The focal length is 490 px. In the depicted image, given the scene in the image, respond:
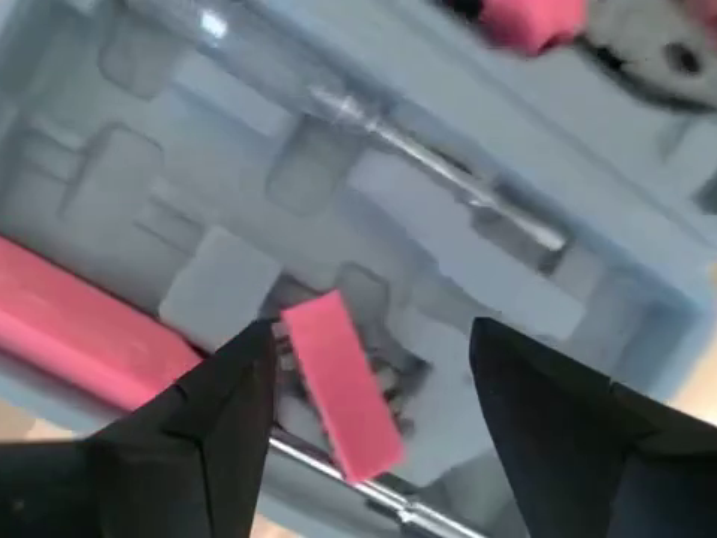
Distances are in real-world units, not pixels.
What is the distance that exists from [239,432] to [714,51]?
6.85 inches

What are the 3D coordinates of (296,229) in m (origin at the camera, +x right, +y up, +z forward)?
(-0.019, 0.012, 0.145)

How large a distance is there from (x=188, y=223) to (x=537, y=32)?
0.373 feet

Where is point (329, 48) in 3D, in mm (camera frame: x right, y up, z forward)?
(-8, 59, 130)

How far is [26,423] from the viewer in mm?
137

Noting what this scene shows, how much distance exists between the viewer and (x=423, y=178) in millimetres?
144

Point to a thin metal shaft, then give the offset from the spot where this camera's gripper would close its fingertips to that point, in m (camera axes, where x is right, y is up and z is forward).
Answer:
(432, 157), offset (0.017, 0.051, 0.034)

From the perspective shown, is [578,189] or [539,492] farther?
[578,189]

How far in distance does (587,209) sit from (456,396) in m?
0.072

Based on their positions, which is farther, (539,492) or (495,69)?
(495,69)

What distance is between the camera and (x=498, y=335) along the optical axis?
10.0cm

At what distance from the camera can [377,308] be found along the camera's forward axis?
0.506 feet

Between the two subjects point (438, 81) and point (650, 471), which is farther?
point (438, 81)

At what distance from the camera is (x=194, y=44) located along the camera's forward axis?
12.9 centimetres

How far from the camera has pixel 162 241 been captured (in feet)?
0.453

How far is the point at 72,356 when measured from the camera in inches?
4.96

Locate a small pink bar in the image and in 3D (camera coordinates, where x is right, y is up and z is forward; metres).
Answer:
[338, 380], at (-0.006, -0.031, 0.133)

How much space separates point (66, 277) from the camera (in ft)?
0.429

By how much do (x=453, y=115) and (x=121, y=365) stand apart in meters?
0.115

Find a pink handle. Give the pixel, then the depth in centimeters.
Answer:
(53, 323), 12.5 centimeters
